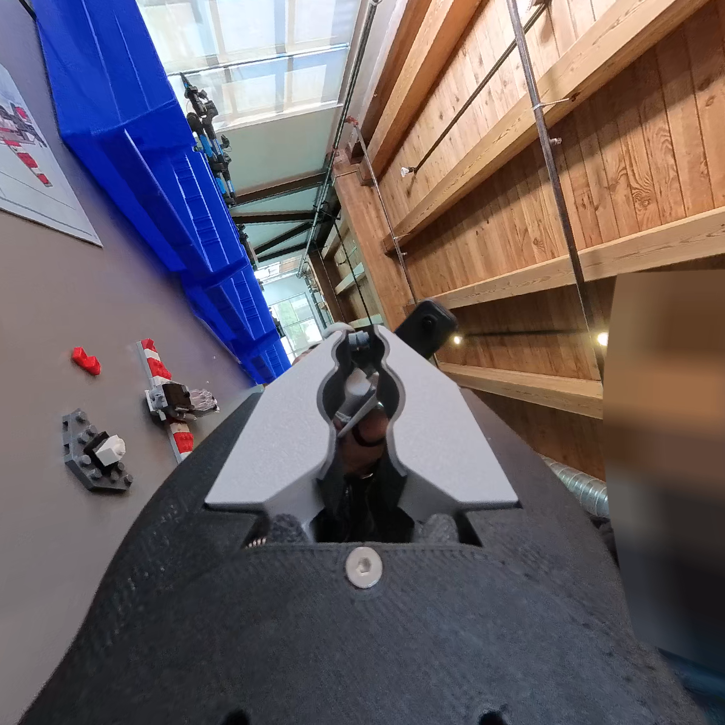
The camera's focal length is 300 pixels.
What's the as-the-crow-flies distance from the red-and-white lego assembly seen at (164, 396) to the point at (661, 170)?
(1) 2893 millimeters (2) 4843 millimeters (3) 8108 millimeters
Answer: 1
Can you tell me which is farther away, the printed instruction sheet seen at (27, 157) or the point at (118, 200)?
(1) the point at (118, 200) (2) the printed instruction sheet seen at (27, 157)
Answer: 1
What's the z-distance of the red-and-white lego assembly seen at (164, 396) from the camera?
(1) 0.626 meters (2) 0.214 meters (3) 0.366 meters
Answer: 2
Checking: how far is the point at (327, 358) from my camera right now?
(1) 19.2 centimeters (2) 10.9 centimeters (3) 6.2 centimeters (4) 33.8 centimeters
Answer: 2
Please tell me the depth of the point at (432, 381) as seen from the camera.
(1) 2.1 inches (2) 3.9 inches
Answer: 2
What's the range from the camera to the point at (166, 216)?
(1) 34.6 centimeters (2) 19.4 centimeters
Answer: 1
